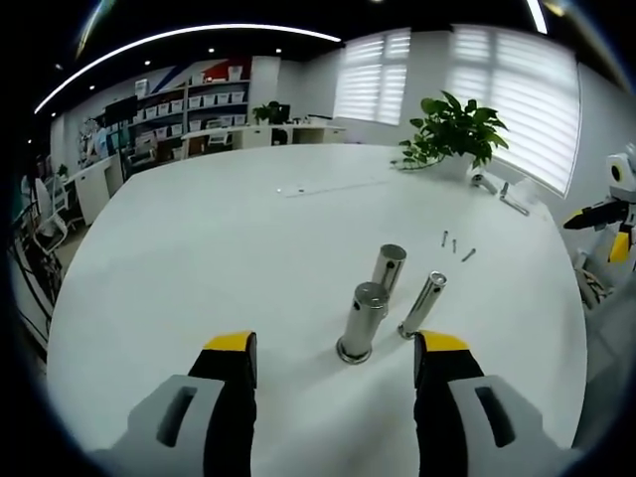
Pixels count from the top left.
Prompt: Estimate the camera's range to pixel (x=189, y=337). Give it in cm. Just the number.
Response: 12.8

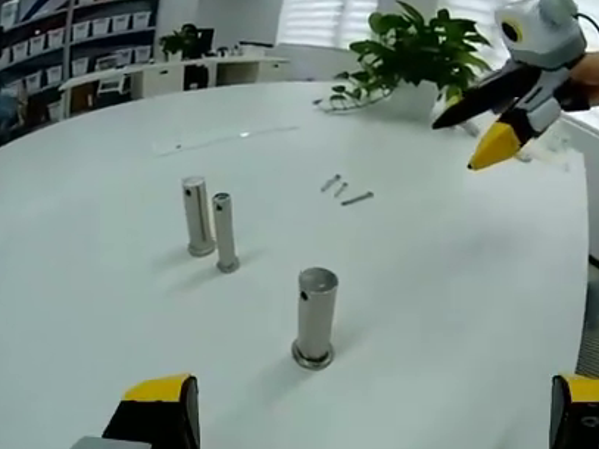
Prompt: Estimate the camera's range to pixel (x=114, y=336). Give it in cm. Just the number.
Response: 18.4

